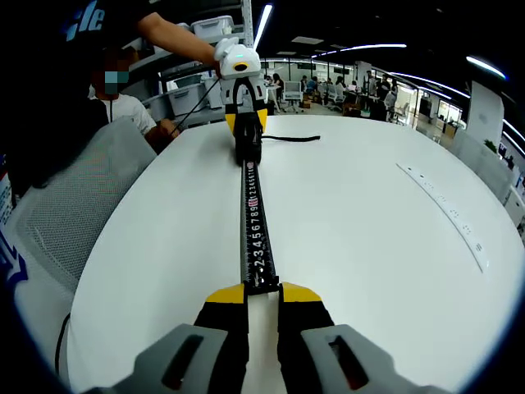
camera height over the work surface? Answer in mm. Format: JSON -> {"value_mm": 140}
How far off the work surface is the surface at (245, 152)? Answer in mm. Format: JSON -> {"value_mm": 26}
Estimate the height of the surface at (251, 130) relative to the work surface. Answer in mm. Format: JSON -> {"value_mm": 62}
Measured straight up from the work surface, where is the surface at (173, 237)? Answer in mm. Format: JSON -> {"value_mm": 0}
